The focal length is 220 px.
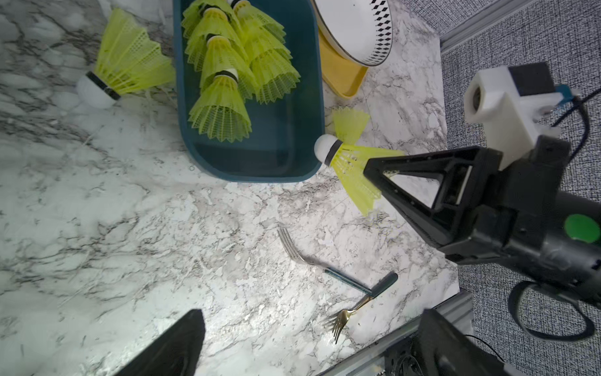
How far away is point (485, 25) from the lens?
624 mm

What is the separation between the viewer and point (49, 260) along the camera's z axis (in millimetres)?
192

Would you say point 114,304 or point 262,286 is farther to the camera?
point 262,286

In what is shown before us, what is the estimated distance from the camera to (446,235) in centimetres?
13.1

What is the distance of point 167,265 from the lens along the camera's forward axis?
0.773 feet

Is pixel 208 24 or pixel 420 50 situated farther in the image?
pixel 420 50

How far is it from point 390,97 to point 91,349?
0.580 metres

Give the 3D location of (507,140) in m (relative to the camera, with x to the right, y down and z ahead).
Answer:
(0.128, -0.028, 0.134)

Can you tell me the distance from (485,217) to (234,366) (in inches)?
11.59

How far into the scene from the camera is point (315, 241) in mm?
343

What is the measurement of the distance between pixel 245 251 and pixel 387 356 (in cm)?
33.3

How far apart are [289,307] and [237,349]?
0.079m

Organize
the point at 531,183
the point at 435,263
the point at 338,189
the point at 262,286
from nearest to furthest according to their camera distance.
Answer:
the point at 531,183 → the point at 262,286 → the point at 338,189 → the point at 435,263

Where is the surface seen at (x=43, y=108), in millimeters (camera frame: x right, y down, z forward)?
(-220, -63, 200)

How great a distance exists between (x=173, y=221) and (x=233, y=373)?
7.14 inches

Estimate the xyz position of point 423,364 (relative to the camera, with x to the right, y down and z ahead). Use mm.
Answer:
(239, 323, 418)

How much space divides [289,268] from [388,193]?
202 millimetres

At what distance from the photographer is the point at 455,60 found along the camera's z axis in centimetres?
68.6

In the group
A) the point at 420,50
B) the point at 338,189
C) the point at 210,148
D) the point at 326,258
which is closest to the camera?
the point at 210,148

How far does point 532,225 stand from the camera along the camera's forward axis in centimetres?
10.7

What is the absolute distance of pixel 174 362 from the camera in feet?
0.248

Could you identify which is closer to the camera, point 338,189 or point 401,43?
point 338,189

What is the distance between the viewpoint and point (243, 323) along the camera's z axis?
27.2cm
